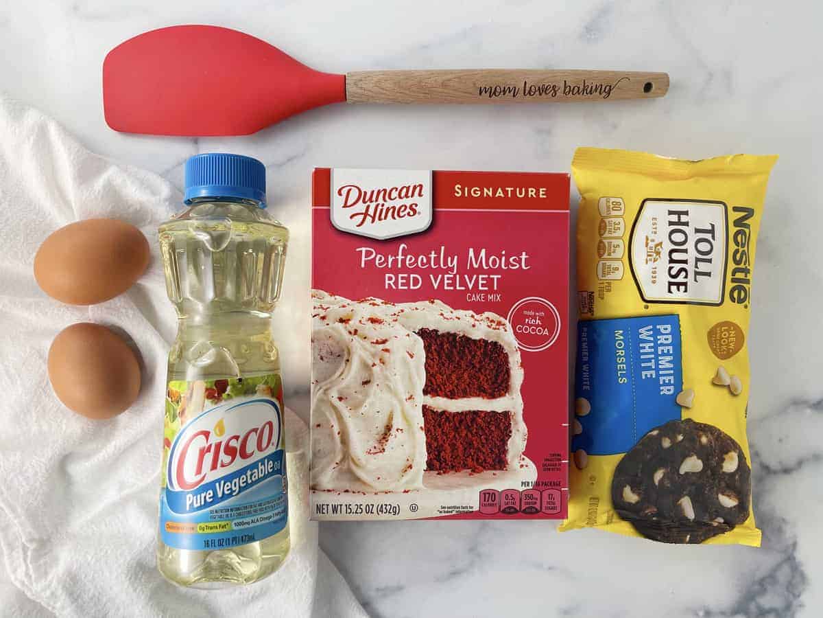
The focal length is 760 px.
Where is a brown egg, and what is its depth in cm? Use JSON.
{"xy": [90, 261], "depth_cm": 39.4}
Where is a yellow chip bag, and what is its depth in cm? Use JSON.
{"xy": [666, 346], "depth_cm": 41.3}
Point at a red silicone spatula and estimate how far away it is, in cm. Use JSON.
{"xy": [292, 87], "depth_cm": 43.3}
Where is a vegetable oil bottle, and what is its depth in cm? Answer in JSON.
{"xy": [223, 380], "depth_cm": 37.0}
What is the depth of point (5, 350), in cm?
42.2
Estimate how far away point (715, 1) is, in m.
0.456
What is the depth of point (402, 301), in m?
0.402
